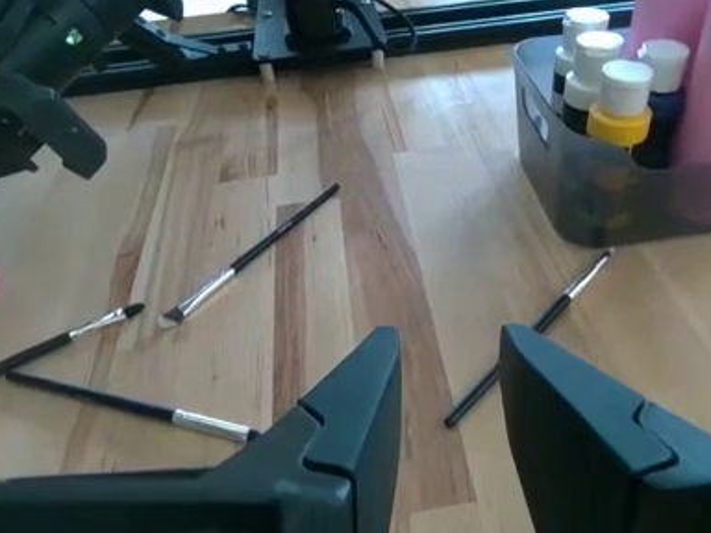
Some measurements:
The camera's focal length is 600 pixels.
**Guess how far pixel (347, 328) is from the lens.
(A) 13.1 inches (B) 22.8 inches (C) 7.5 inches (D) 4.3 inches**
A

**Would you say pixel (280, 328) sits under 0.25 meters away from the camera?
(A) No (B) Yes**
A

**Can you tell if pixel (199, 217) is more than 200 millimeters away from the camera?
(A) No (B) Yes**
B

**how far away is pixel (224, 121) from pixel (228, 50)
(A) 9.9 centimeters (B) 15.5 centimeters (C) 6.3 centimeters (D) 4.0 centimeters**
A

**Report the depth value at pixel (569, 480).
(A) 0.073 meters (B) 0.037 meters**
A

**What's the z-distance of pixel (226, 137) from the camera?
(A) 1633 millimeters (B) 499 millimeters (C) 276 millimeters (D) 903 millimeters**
B

